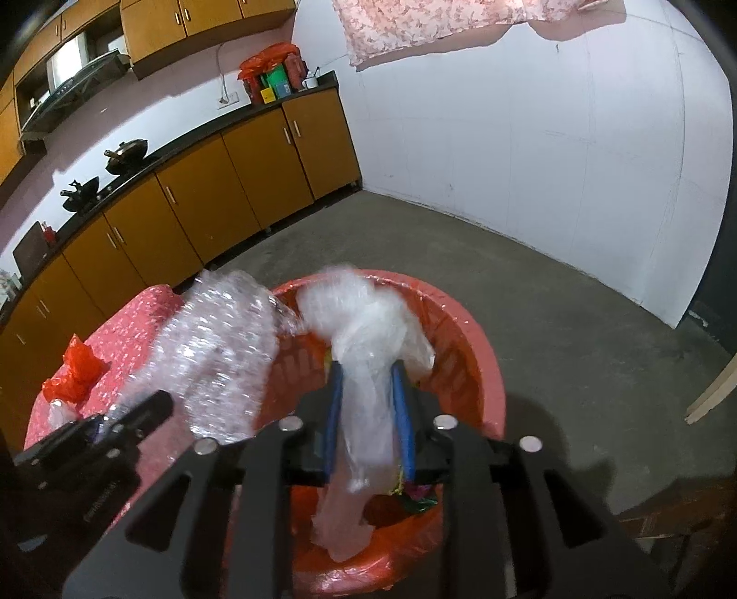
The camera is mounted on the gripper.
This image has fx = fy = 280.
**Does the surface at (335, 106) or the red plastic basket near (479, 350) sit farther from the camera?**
surface at (335, 106)

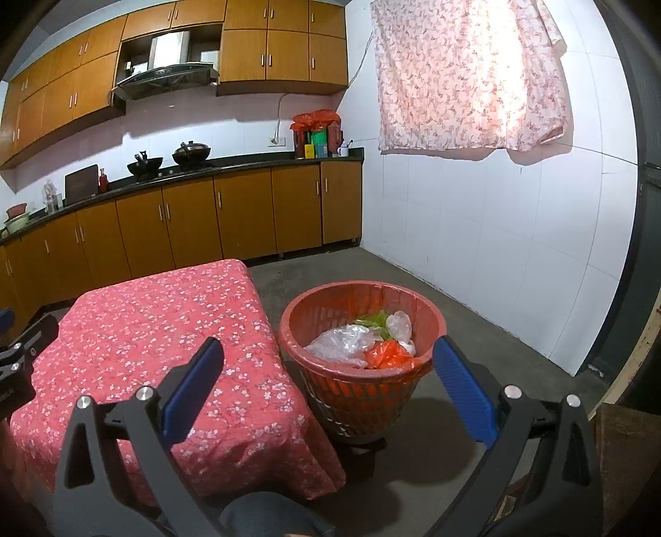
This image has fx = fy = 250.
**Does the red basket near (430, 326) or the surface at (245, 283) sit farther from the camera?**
surface at (245, 283)

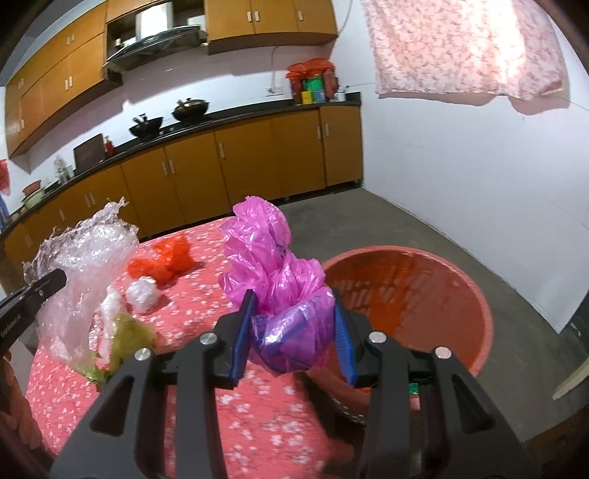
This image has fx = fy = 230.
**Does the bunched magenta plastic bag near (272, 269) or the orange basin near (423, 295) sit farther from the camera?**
orange basin

